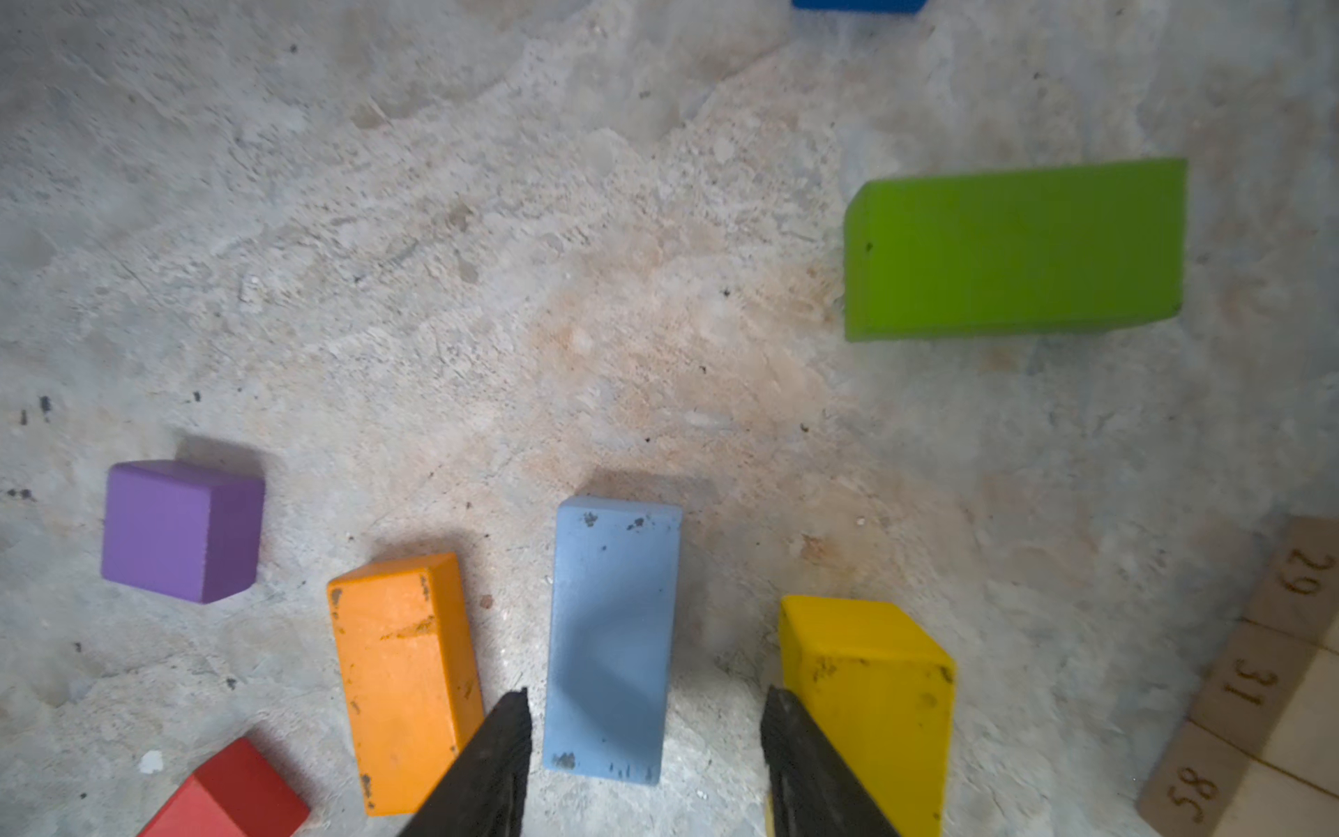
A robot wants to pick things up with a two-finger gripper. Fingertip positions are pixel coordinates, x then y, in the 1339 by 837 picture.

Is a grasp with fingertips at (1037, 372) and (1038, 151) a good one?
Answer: Yes

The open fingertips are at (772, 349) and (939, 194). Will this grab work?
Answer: No

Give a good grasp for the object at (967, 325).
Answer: [[988, 141], [988, 389]]

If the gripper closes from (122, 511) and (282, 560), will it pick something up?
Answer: Yes

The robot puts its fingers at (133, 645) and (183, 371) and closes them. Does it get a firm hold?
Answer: Yes

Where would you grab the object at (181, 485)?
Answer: [[195, 617], [209, 429]]

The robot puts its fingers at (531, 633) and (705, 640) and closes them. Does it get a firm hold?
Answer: Yes

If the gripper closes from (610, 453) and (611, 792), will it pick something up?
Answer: Yes

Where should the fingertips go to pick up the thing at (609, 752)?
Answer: [[520, 617], [718, 637]]

